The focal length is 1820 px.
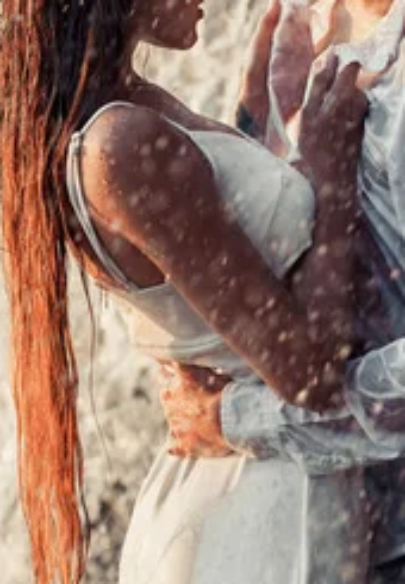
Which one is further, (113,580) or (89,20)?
(113,580)

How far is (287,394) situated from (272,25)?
2.36ft

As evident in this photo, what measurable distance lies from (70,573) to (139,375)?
1.74 m

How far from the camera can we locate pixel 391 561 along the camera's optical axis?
8.39ft

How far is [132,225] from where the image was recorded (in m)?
2.27

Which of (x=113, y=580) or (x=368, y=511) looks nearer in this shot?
(x=368, y=511)

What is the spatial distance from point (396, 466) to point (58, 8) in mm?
790

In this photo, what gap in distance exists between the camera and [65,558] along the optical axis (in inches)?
104

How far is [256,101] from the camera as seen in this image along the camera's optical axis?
2.80 m

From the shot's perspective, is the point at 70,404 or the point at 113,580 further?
the point at 113,580

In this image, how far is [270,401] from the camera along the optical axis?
2.41 m

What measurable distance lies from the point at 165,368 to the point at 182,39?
0.47 m

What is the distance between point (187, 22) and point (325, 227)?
0.33m

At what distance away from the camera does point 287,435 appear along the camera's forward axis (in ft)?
7.95

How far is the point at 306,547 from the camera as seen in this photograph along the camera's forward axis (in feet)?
7.96

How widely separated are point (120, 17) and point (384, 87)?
387mm

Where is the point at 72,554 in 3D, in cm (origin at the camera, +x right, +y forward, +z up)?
(-19, 266, -38)

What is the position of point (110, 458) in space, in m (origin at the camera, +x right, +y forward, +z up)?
(-0.22, 4.42, -0.40)

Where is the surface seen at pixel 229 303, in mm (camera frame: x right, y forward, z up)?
(35, 2313, -15)

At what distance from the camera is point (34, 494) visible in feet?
8.64

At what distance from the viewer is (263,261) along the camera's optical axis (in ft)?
7.64
